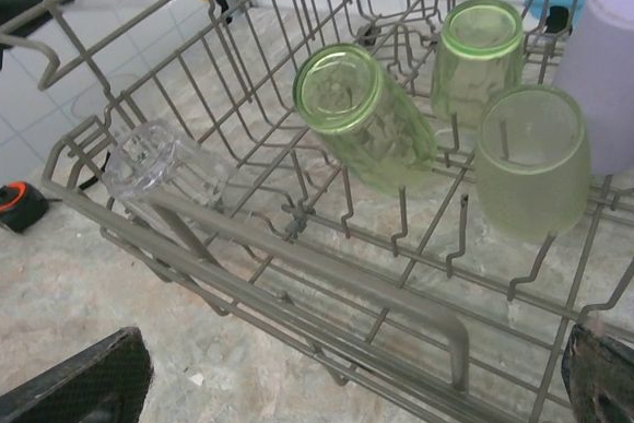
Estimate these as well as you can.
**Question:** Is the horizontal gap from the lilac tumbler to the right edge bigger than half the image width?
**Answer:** No.

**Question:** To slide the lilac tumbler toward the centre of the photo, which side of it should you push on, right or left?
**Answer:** Right.

